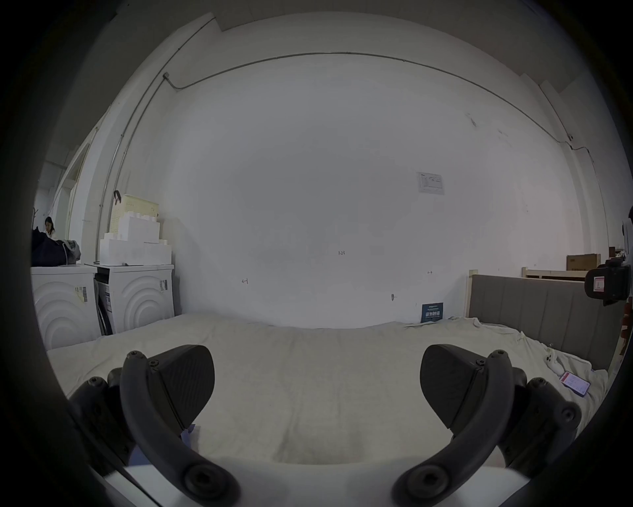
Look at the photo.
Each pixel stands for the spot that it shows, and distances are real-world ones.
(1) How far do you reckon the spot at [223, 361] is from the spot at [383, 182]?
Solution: about 133.2 centimetres
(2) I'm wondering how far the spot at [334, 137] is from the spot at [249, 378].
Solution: about 148.1 centimetres
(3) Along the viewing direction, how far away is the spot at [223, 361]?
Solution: about 58.2 centimetres
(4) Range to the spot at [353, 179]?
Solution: about 116.9 centimetres
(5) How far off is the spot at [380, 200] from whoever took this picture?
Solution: about 115.1 centimetres
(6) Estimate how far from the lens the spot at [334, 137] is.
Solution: about 119.2 centimetres
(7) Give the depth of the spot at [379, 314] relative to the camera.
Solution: about 111.6 centimetres
